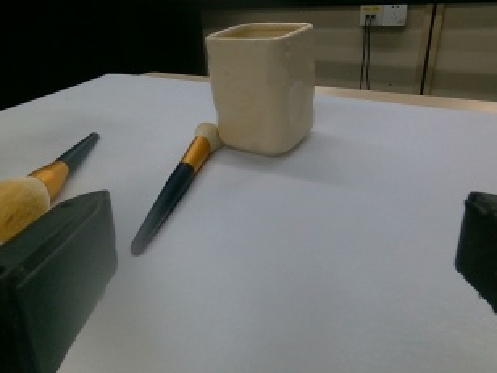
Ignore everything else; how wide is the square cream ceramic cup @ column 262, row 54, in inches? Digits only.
3.8
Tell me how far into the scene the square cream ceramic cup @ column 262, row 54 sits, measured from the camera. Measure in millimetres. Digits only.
281
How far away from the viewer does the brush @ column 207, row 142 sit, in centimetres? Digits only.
34.1
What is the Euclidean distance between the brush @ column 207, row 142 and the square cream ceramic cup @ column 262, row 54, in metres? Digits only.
0.103
